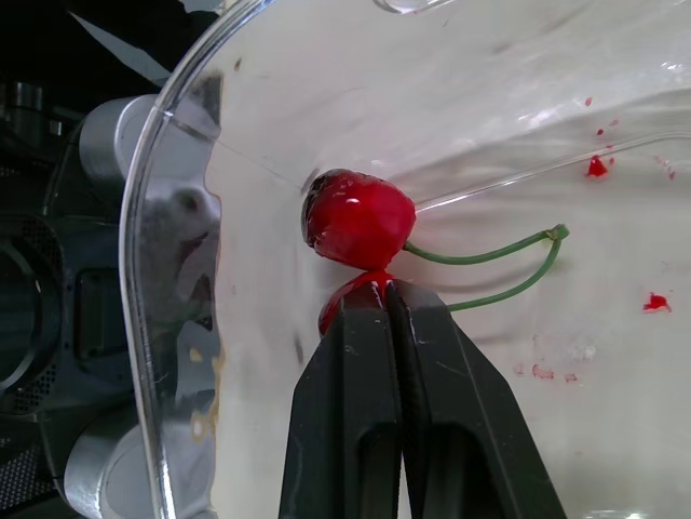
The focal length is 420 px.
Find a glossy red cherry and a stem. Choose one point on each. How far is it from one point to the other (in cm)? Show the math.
Glossy red cherry: pixel (358, 218), depth ≈ 10.1 cm
Stem: pixel (559, 231), depth ≈ 11.6 cm
Gap across the image ≈ 5.6 cm
Depth gap = 11.6 − 10.1 = 1.5 cm
Total distance = √(gap across the image² + depth gap²) = √(5.6² + 1.5²) = 5.8 cm
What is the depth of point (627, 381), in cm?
10.9
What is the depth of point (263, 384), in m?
0.136
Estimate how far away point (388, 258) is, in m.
0.107
